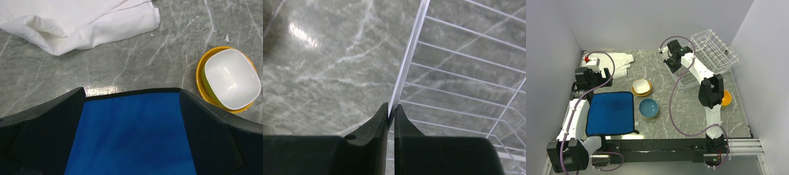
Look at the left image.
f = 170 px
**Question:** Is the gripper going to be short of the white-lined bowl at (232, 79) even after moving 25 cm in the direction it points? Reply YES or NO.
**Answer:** NO

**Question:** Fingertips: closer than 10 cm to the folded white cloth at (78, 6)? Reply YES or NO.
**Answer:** NO

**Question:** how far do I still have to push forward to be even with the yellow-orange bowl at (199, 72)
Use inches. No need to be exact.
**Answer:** About 5 in

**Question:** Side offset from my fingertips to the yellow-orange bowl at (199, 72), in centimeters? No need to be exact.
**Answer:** Right: 12 cm

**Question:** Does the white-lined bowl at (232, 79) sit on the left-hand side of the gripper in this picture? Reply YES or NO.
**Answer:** NO

